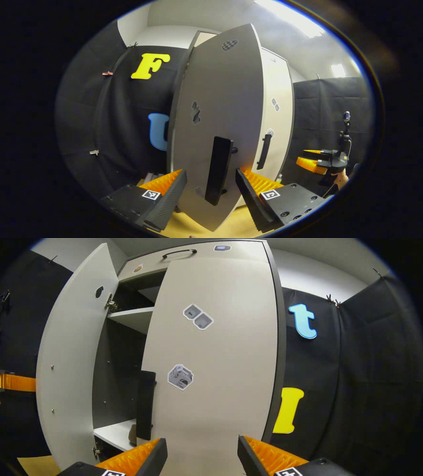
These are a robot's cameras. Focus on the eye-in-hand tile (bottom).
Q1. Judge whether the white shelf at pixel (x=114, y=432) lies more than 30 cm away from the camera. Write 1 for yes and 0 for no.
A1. 1

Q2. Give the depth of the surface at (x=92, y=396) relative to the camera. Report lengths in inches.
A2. 14.3 in

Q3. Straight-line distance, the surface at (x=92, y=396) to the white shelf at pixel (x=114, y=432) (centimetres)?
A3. 16.4 cm

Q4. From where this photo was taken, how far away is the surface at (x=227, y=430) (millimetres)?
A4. 243 mm

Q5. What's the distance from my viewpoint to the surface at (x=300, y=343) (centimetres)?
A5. 83.7 cm

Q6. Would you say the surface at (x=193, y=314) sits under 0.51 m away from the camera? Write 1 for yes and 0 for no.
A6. 1

